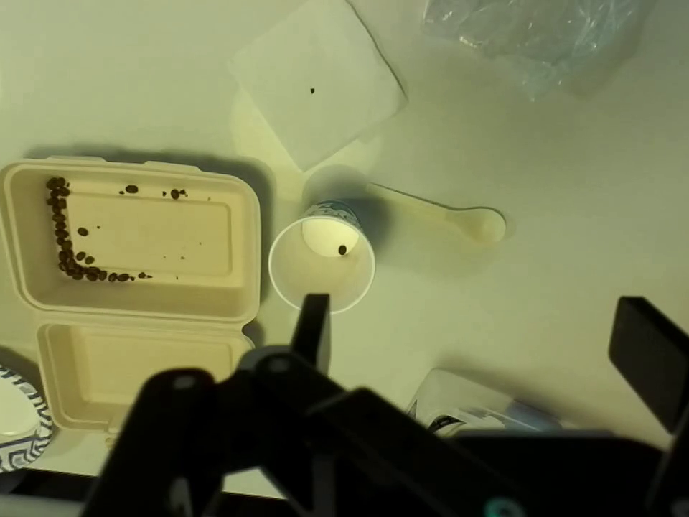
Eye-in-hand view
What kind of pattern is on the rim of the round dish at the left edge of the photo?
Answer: Dark blue geometric lines on white
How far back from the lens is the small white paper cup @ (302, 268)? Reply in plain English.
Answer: Roughly 19.4 inches.
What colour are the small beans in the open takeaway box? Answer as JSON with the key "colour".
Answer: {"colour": "dark brown"}
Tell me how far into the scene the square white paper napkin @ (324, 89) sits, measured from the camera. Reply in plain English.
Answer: Looks like 19.4 inches.
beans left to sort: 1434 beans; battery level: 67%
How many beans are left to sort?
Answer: 1434 beans
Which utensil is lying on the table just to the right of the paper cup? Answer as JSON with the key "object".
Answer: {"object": "spoon"}
